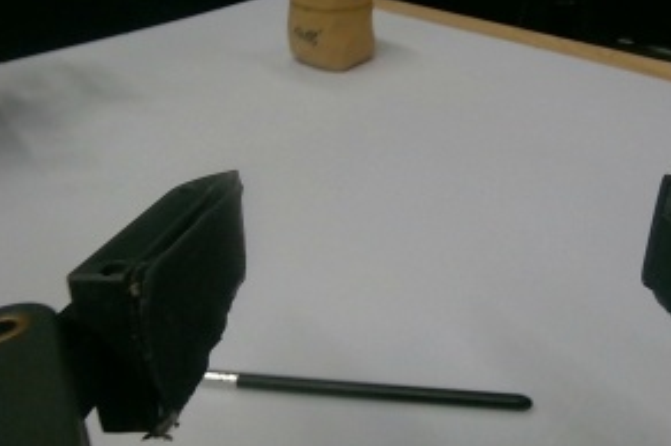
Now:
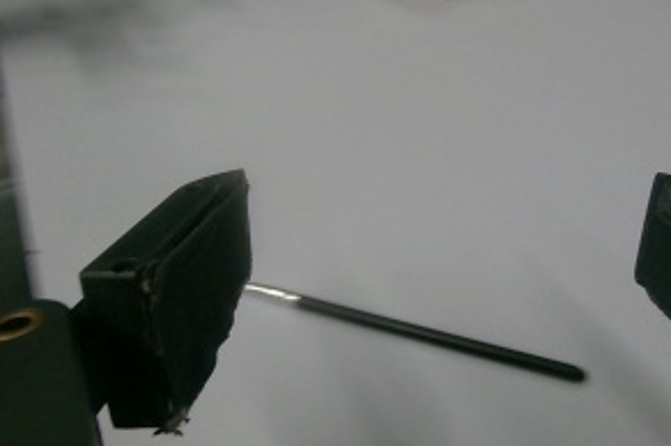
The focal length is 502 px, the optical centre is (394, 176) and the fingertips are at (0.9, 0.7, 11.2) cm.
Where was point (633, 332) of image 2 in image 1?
[585, 359]
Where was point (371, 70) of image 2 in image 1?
[285, 143]
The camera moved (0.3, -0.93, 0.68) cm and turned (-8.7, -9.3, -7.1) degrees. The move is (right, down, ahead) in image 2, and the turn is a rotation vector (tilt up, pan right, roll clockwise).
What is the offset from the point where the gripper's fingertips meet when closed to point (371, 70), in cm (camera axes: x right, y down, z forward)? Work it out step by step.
Same point in image 1: (285, 143)
Lens distortion: small, but the point shifts too little to triangulate reliably
Estimated depth ≈ 35.1 cm
Right of the camera = (x - centre x) · depth / focal length = (371 - 394) · 35.1 / 502 = -1.6 cm
Down from the camera = (y - centre y) · depth / focal length = (70 - 176) · 35.1 / 502 = -7.4 cm
Offset = (right, down, depth) - fingertips = (-1.6, -7.4, 35.1) - (0.9, 0.7, 11.2) = (-2.5, -8.1, 23.9) cm
Between the fingers? no
